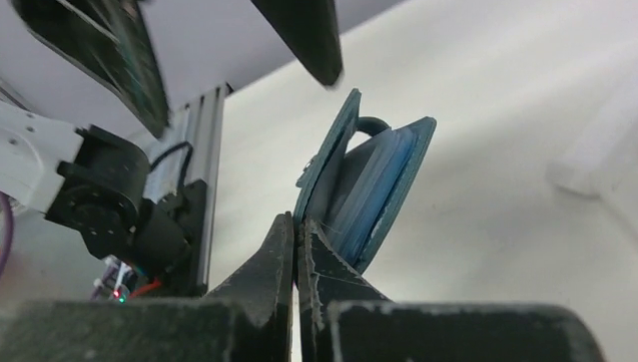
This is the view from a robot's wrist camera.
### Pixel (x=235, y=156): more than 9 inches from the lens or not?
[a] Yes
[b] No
a

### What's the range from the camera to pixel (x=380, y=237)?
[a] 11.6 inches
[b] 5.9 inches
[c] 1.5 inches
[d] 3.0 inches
b

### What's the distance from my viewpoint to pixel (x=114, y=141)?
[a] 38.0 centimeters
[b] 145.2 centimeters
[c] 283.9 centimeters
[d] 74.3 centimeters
a

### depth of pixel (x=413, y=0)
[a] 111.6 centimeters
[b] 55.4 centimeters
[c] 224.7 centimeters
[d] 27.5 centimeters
b

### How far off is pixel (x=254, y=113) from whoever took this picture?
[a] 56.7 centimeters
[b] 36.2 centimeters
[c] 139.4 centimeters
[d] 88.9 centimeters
a

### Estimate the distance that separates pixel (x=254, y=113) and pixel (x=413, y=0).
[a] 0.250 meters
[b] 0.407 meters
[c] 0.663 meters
a

